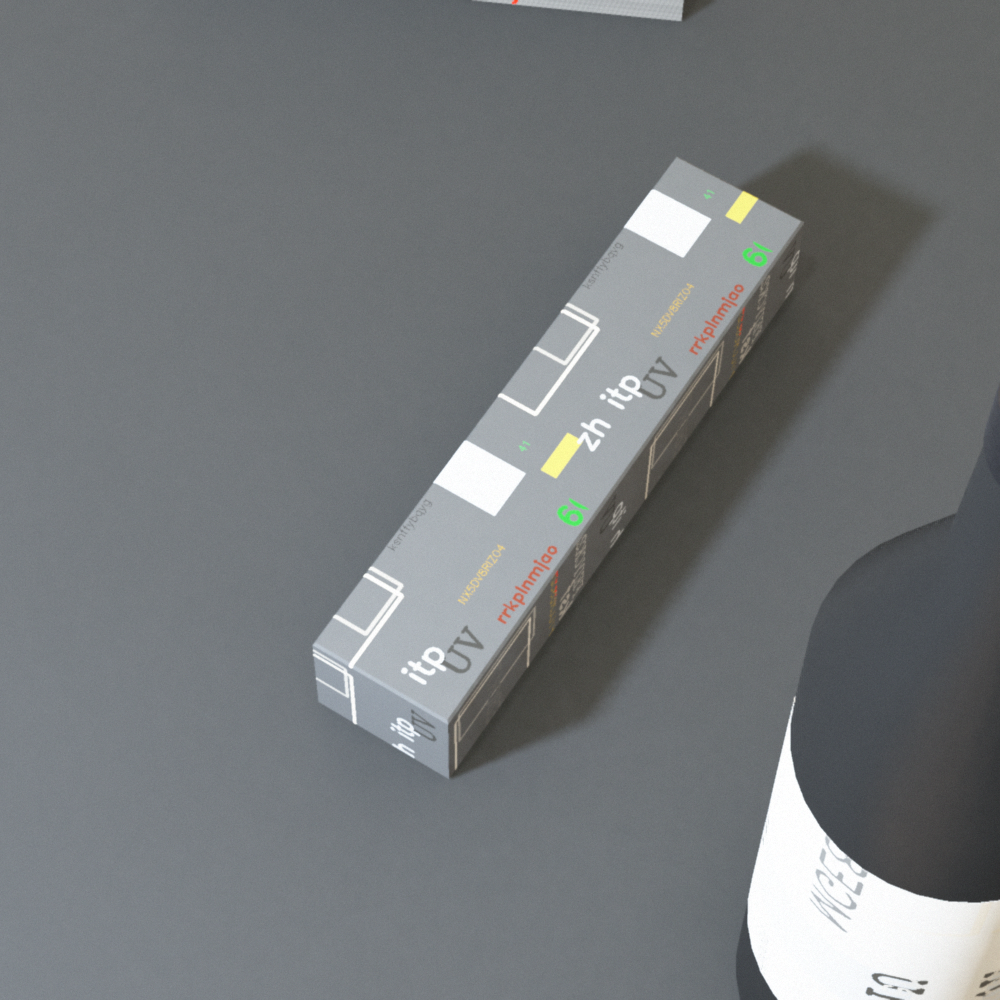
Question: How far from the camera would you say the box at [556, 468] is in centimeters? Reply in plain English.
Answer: In camera coordinates, the box at [556, 468] has a depth of 81.6 cm.

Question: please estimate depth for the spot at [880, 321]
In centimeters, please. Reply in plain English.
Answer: The estimated depth of the spot at [880, 321] from the camera is 88.6 cm.

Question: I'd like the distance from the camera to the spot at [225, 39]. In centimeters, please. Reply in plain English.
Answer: Measured from the camera, the spot at [225, 39] is 93.6 cm away.

